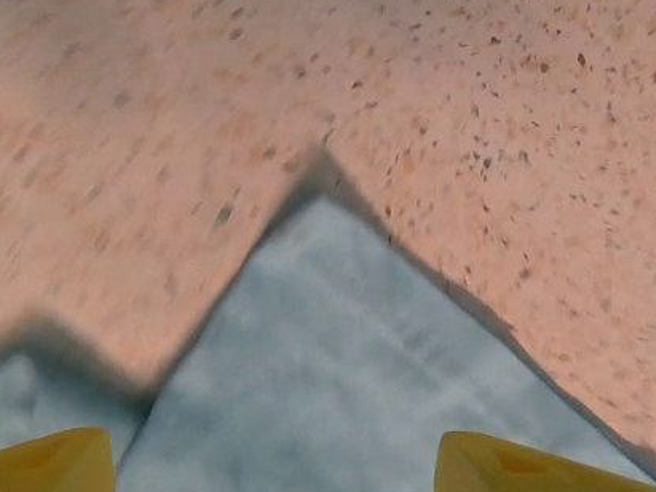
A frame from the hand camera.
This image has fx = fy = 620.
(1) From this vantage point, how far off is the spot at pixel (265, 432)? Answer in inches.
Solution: 6.9 inches
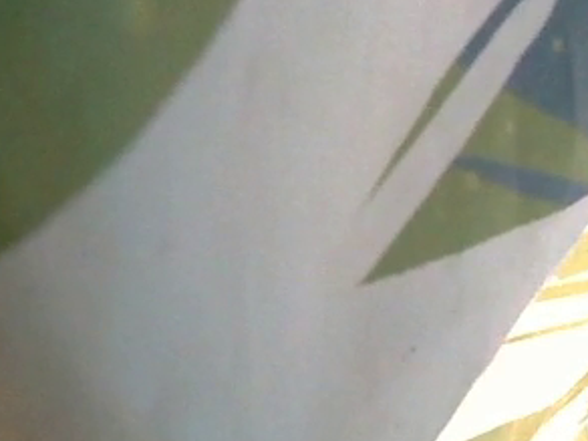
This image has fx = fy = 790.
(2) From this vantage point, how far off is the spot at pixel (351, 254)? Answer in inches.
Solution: 2.4 inches
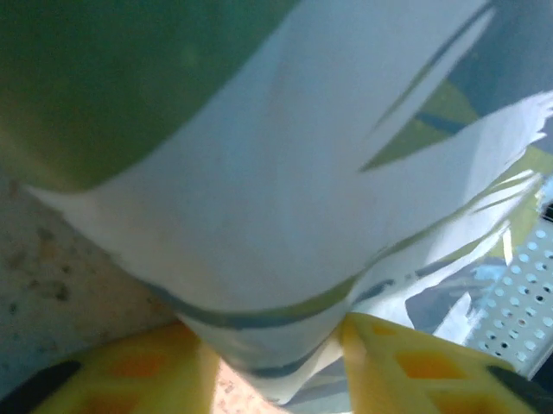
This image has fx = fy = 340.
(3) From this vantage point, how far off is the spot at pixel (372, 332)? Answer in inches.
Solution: 3.0 inches
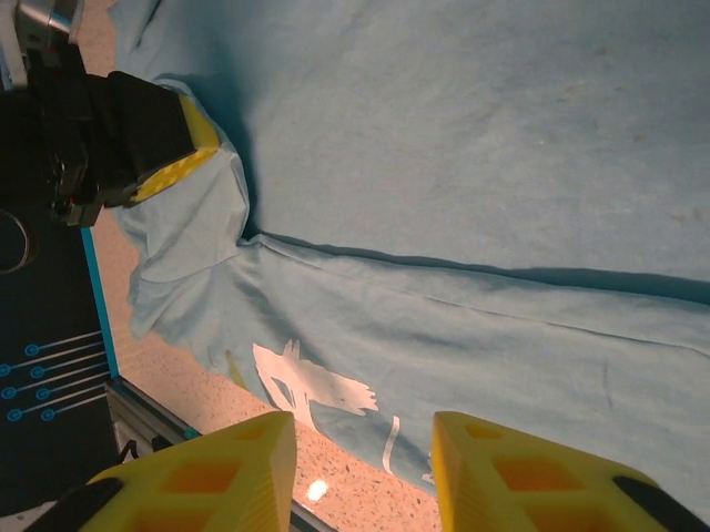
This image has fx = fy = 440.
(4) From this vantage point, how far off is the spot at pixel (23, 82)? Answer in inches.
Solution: 8.1 inches
